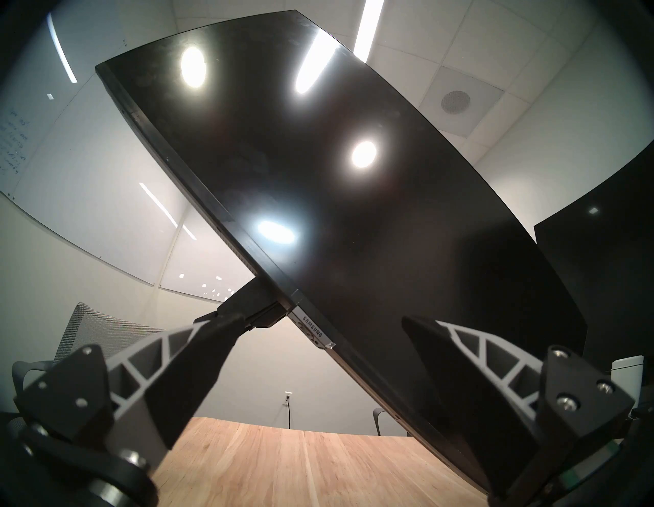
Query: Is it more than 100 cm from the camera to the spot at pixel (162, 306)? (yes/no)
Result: yes
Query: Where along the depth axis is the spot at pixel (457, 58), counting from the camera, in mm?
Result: The camera is separated from the spot at pixel (457, 58) by 1604 mm.
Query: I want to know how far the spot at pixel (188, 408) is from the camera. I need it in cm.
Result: The depth of the spot at pixel (188, 408) is 7.0 cm.
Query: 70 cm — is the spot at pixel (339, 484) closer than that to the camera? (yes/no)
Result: yes
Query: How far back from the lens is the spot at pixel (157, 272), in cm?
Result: From the lens, the spot at pixel (157, 272) is about 222.9 cm away.
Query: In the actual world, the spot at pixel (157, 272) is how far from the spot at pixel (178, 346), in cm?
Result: The spot at pixel (157, 272) and the spot at pixel (178, 346) are 267.0 cm apart.
